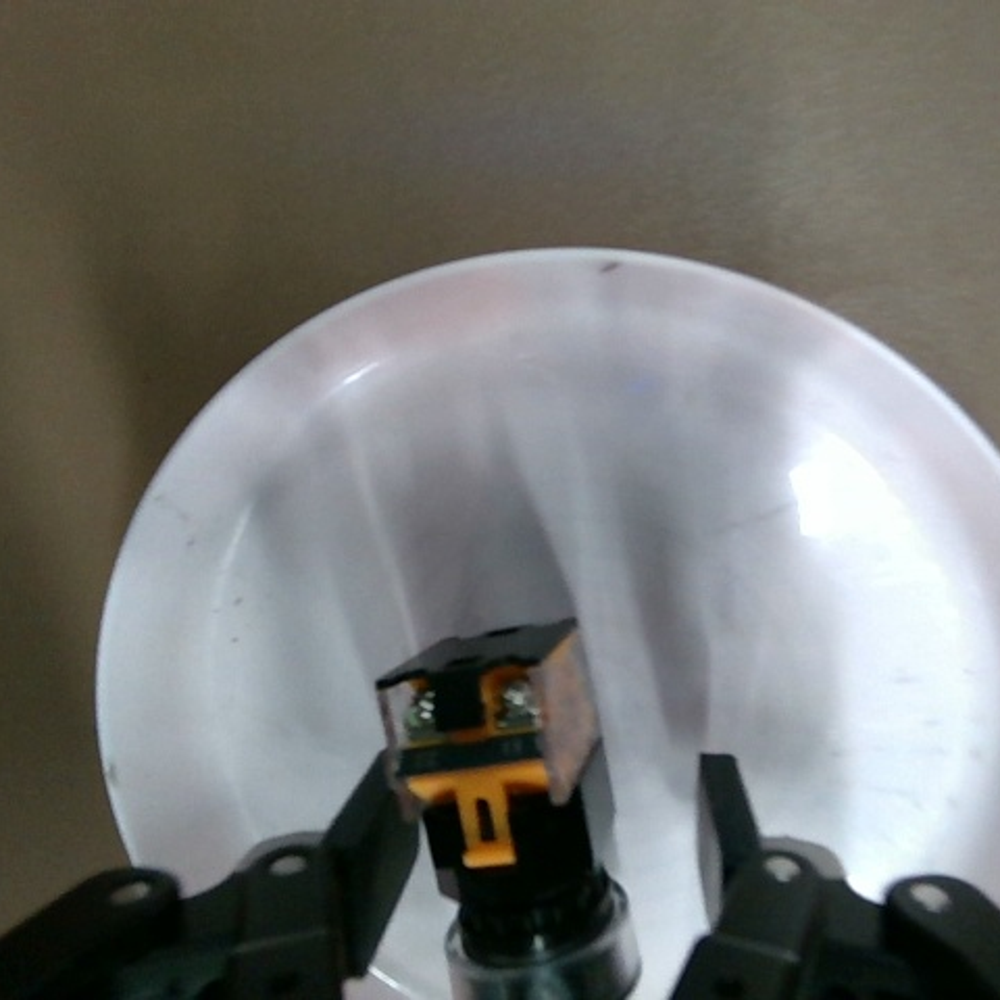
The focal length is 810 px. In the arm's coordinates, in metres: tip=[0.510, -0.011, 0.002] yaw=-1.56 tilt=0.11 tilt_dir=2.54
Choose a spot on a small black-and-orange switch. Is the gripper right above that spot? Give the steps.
Small black-and-orange switch: at (496, 782)
Going straight down, the gripper lands at: (562, 797)
Error right in the image ~ -0.007 m
Error up in the image ~ 0.020 m
Image right, in the arm's axes = (cos(yaw), sin(yaw)) = (cos(-1.56), sin(-1.56)) = (0.011, -1.000)
Image up, in the arm's axes = (-sin(yaw), cos(yaw)) = (1.000, 0.011)
Move = error right * image right + error up * image up = -0.007 * (0.011, -1.000) + 0.020 * (1.000, 0.011) = (0.020, 0.007) m
New position = tip + move = (0.510, -0.011) + (0.020, 0.007) = (0.530, -0.004) m
Length of the move = sqrt(0.020**2 + 0.007**2) = 0.021 m
Lined up (within 0.02 m)? 0.021 >= 0.02, so no
